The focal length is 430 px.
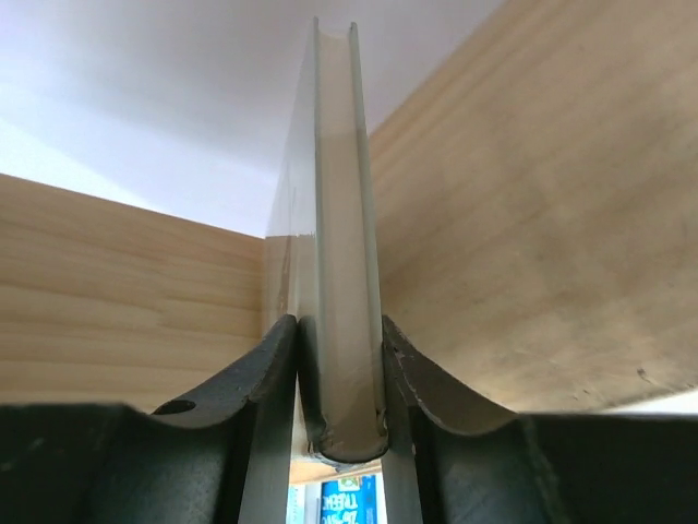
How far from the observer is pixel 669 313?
0.141 metres

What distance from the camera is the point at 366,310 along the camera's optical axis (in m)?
0.118

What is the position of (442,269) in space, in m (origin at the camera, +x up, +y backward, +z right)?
(-0.002, -0.218, 0.048)

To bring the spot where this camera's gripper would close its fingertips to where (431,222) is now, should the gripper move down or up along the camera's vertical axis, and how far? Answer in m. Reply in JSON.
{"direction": "up", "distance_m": 0.043}

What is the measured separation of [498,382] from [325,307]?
0.347 ft

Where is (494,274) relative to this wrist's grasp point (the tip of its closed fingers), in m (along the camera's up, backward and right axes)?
(0.016, -0.046, 0.070)

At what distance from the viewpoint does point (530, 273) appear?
0.181m

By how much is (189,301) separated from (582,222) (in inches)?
9.97

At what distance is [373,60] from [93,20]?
197 millimetres

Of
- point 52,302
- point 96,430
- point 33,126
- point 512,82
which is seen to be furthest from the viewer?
point 33,126

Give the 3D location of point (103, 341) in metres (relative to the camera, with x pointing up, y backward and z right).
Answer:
(-0.046, -0.258, -0.149)

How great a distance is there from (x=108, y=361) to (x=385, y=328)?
0.204 metres

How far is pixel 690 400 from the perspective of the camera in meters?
0.135

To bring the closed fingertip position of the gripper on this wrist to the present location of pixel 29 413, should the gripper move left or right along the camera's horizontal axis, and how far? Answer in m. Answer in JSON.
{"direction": "left", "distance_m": 0.022}

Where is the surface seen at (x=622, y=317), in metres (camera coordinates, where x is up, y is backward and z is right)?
(-0.018, -0.152, 0.098)

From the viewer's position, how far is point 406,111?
0.260 meters

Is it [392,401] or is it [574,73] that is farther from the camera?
[574,73]

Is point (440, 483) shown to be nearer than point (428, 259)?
Yes

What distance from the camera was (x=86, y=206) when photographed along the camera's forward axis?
294 millimetres

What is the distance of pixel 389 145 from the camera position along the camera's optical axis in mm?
267

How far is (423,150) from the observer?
0.244 metres

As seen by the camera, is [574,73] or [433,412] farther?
[574,73]

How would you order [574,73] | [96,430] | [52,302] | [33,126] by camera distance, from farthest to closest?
[33,126] → [52,302] → [574,73] → [96,430]

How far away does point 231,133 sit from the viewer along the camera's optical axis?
0.381 metres

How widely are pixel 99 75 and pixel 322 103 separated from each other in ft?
0.835

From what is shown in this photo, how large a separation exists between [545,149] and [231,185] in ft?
1.073

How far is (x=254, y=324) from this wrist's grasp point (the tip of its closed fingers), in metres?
0.196
